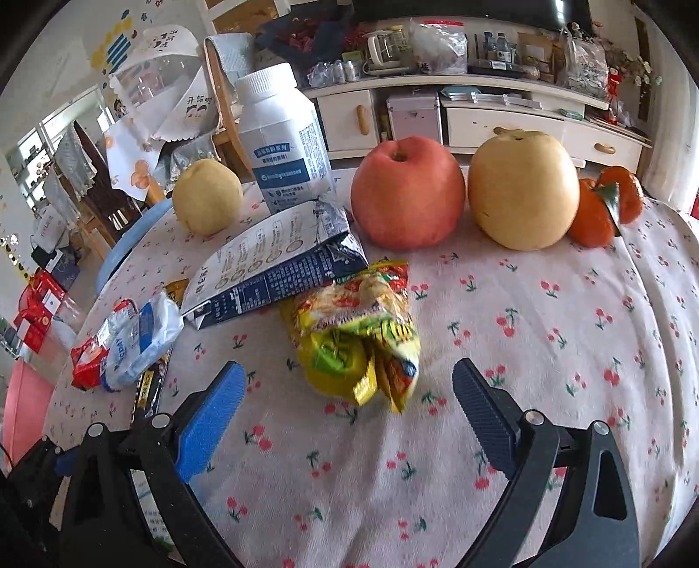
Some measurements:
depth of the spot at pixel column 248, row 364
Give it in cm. 14.9 cm
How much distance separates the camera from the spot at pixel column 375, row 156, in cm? 14.8 cm
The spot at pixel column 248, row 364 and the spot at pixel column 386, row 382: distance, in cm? 8.8 cm
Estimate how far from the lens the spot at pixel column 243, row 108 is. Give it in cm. 13.8 cm
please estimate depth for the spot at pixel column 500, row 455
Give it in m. 0.062 m
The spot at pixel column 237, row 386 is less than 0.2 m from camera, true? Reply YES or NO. YES
